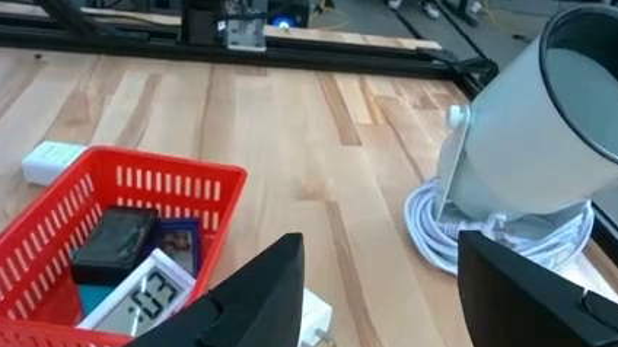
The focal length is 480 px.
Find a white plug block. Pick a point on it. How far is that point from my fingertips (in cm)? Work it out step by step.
Where the fingertips would meet: at (392, 257), depth ≈ 10.9 cm
White plug block: at (48, 159), depth ≈ 37.1 cm
Forward = object depth − fingertip depth = 37.1 − 10.9 = 26.2 cm
Right of the fingertips ≈ -24.4 cm
Down from the fingertips ≈ -3.1 cm
Distance = √(forward² + right² + down²) = √(26.2² + (-24.4)² + (-3.1)²) = 35.9 cm
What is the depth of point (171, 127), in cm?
48.3
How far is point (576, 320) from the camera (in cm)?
6.5
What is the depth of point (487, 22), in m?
4.008
